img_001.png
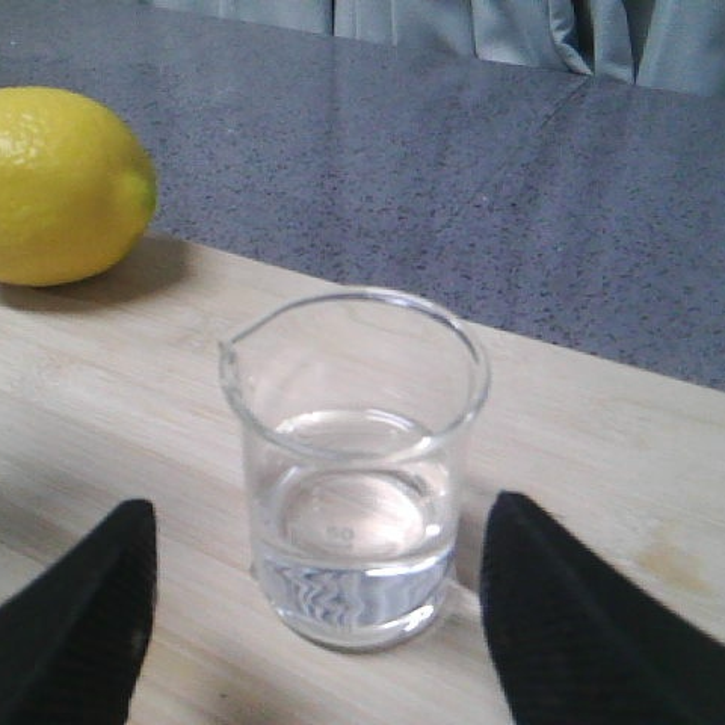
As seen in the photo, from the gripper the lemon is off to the left.
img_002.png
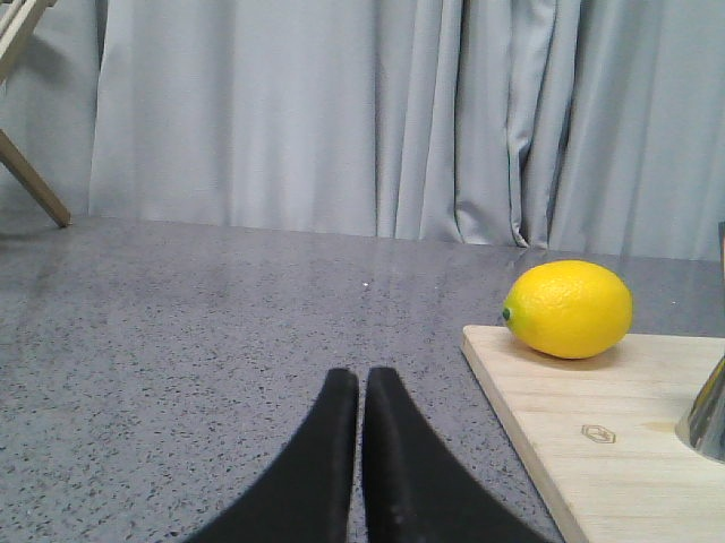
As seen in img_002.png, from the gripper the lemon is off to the right.
